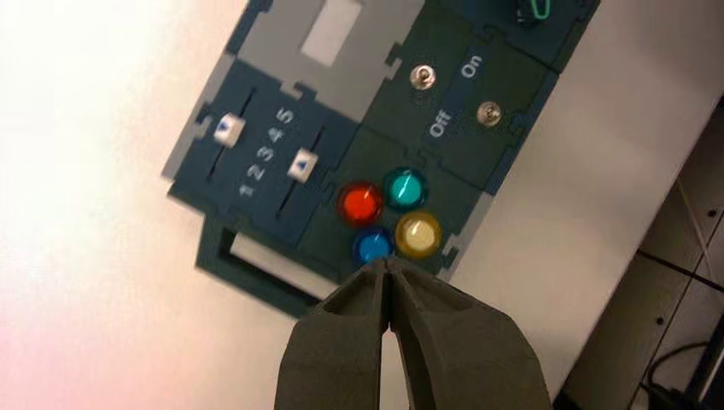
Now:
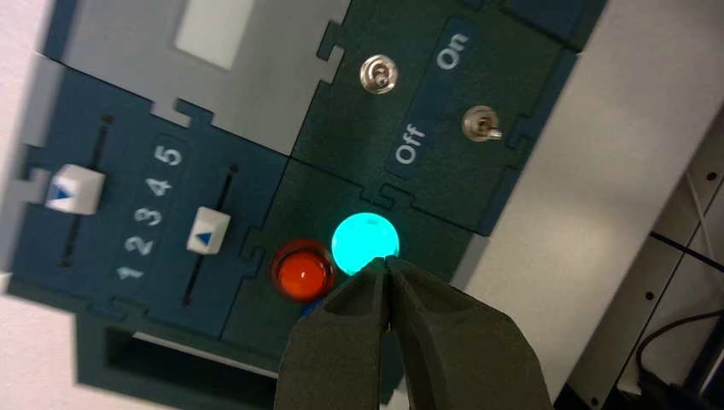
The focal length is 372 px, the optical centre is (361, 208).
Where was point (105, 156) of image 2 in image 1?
[247, 113]
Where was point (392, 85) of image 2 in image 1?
[431, 85]
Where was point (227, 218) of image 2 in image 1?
[316, 157]
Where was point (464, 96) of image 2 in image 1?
[479, 95]
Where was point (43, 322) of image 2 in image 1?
[155, 252]
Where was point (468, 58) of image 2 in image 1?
[482, 71]
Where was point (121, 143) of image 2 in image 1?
[258, 106]
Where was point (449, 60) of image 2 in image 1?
[469, 71]
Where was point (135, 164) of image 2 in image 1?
[263, 120]
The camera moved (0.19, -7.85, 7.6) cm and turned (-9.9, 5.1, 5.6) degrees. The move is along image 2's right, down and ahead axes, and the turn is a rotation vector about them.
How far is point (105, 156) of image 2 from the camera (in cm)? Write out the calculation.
Same point in image 1: (247, 113)
Lens distortion: small
Without the rotation = (247, 113) rotated by (9.9, -5.1, -5.6) degrees = (188, 51)
Shift in y = 51 − 156 = -105 px
Pixels from centre = 51 − 208 = -157 px
Depth = (focal length × move down − pixels from centre × move ahead) / shift = (372 × (-7.85) − (-157) × 7.6) / (-105) = (-2920.2 − (-1193.2)) / (-105) = -1727 / (-105) = 16.4 cm
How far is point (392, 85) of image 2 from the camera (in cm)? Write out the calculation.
Same point in image 1: (431, 85)
Lens distortion: small
Without the rotation = (431, 85) rotated by (9.9, -5.1, -5.6) degrees = (385, 5)
Shift in y = 5 − 85 = -80 px
Pixels from centre = 5 − 208 = -203 px
Depth = (focal length × move down − pixels from centre × move ahead) / shift = (372 × (-7.85) − (-203) × 7.6) / (-80) = (-2920.2 − (-1542.8)) / (-80) = -1377.4 / (-80) = 17.2 cm
